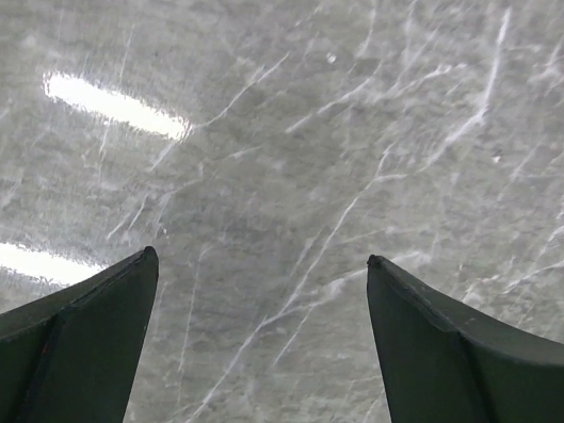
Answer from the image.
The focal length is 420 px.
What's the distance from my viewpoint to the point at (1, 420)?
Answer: 6.7 centimeters.
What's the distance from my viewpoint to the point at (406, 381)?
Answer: 10.4 centimeters.
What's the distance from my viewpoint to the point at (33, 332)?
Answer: 7.6 centimeters.
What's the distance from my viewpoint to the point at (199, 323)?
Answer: 31.2 centimeters.
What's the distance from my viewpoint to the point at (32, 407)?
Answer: 7.5 centimeters.
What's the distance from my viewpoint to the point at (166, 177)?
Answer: 29.4 centimeters.
